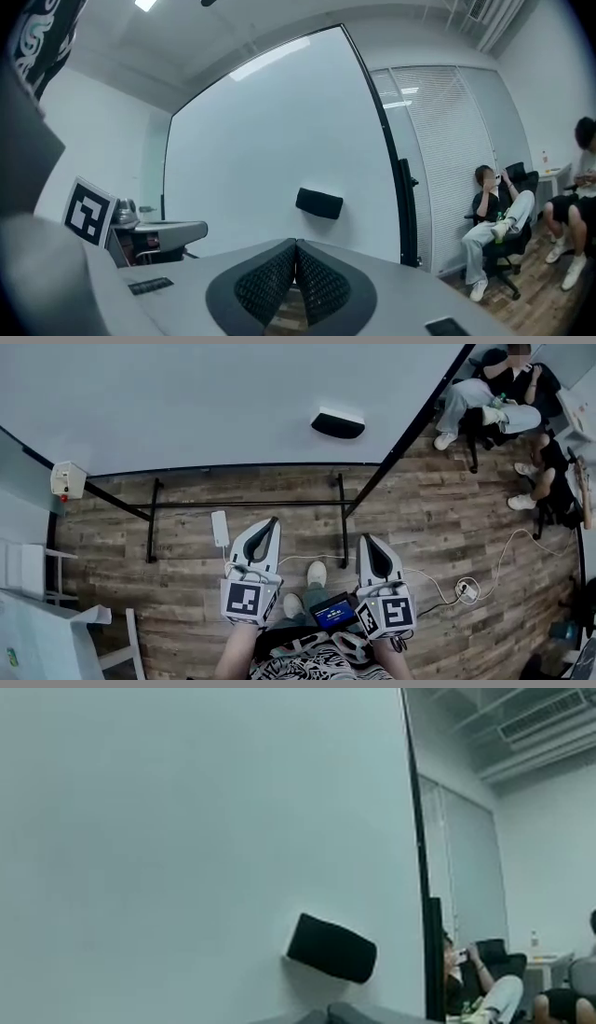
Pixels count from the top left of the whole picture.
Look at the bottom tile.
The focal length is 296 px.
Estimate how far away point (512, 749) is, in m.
3.123
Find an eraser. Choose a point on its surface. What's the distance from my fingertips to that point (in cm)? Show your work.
Where the fingertips would meet: pixel (347, 997), depth ≈ 11.0 cm
Eraser: pixel (330, 947), depth ≈ 31.6 cm
Ahead = object depth − fingertip depth = 31.6 − 11.0 = 20.6 cm
Right of the fingertips ≈ -0.4 cm
Down from the fingertips ≈ 4.2 cm
Straight-line distance = √(ahead² + right² + down²) = √(20.6² + (-0.4)² + 4.2²) = 21.0 cm
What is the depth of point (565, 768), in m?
2.872
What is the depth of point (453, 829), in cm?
267.9
